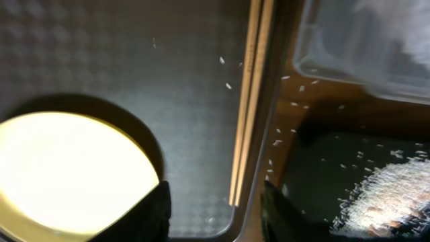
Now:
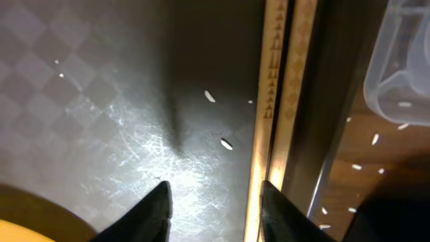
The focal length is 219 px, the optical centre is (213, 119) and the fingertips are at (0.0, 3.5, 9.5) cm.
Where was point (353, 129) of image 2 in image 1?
[287, 83]
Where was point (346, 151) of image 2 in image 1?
[285, 94]
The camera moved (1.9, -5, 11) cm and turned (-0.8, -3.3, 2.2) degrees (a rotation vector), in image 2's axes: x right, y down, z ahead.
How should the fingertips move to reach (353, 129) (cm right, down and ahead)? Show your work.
Same point in image 1: (287, 83)
Lens distortion: small
With the camera's turn undone = (287, 83) rotated by (0.8, 3.3, -2.2) degrees = (300, 76)
Disparity in x = 300 − 353 = -53 px
Pixels from centre = 300 − 213 = 87 px
Depth = (focal length × move right − pixels from centre × move ahead) / disparity = (219 × 1.9 − 87 × 11) / (-53) = (416.1 − 957) / (-53) = -540.9 / (-53) = 10.2 cm
Right of the camera = (x − centre x) × depth / focal length = (353 − 213) × 10.2 / 219 = 6.5 cm
Down from the camera = (y − centre y) × depth / focal length = (129 − 119) × 10.2 / 219 = 0.5 cm
From the fingertips = (right, down, depth) − fingertips = (6.5, 0.5, 10.2) − (0.0, 3.5, 9.5) = (6.5, -3.0, 0.7) cm
Between the fingers? no
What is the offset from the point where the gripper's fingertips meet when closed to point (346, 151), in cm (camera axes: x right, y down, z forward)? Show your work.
Same point in image 1: (285, 94)
Lens distortion: small
With the camera's turn undone = (285, 94) rotated by (0.8, 3.3, -2.2) degrees = (298, 87)
Disparity in y = 87 − 151 = -64 px
Pixels from centre = 87 − 119 = -32 px
Depth = (focal length × move down − pixels from centre × move ahead) / disparity = (219 × (-5) − (-32) × 11) / (-64) = (-1095 − (-352)) / (-64) = -743 / (-64) = 11.6 cm
Right of the camera = (x − centre x) × depth / focal length = (346 − 213) × 11.6 / 219 = 7.0 cm
Down from the camera = (y − centre y) × depth / focal length = (151 − 119) × 11.6 / 219 = 1.7 cm
From the fingertips = (right, down, depth) − fingertips = (7.0, 1.7, 11.6) − (0.0, 3.5, 9.5) = (7.0, -1.8, 2.1) cm
Between the fingers? no
